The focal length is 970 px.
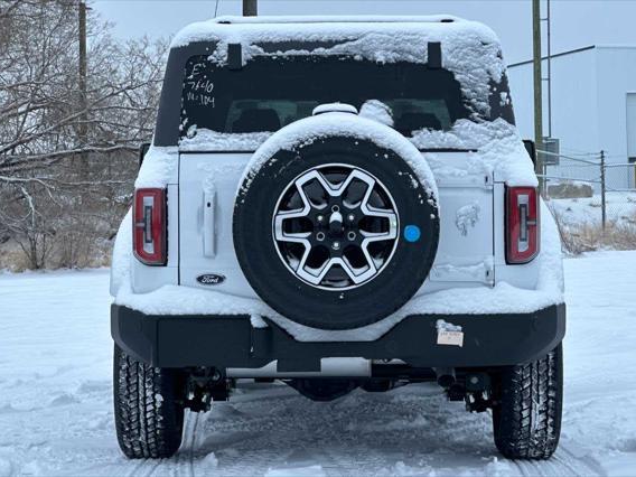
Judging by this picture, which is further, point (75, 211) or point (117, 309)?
point (75, 211)

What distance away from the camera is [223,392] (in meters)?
4.47

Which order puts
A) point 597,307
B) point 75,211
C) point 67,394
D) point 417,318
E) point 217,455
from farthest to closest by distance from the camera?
point 75,211 > point 597,307 > point 67,394 > point 217,455 > point 417,318

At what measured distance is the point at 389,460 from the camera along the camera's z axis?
14.5 feet

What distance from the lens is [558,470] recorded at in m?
4.19

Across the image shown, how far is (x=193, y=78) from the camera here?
427cm

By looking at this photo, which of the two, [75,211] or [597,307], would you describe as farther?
[75,211]

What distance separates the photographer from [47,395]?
19.8 feet

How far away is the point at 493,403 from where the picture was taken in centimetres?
443

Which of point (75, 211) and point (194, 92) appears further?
point (75, 211)

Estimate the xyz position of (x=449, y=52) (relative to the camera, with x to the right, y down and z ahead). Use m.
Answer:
(0.58, -0.83, 4.28)

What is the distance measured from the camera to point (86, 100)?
1592 cm

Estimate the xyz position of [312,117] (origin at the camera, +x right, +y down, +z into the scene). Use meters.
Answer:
(-0.02, -0.48, 3.84)

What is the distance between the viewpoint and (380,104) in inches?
169

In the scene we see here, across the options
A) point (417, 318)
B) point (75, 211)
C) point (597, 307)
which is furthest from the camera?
point (75, 211)

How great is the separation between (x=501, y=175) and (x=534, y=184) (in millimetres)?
146

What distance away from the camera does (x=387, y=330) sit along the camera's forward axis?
3.83 m

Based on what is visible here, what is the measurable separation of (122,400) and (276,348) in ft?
2.79

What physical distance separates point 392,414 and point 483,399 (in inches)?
46.3

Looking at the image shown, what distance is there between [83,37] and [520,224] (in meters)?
14.0

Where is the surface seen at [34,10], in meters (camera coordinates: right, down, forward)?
(-4.82, -3.87, 16.44)

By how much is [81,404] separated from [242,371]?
2151 mm

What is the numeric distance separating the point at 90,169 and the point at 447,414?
1157 centimetres
